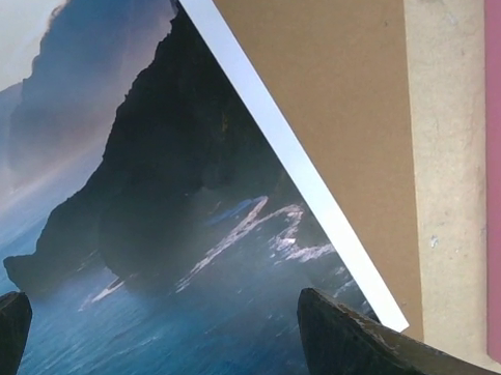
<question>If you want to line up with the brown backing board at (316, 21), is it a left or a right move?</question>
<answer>Right</answer>
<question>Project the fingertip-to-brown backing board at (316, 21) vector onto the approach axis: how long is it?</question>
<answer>18.5 cm</answer>
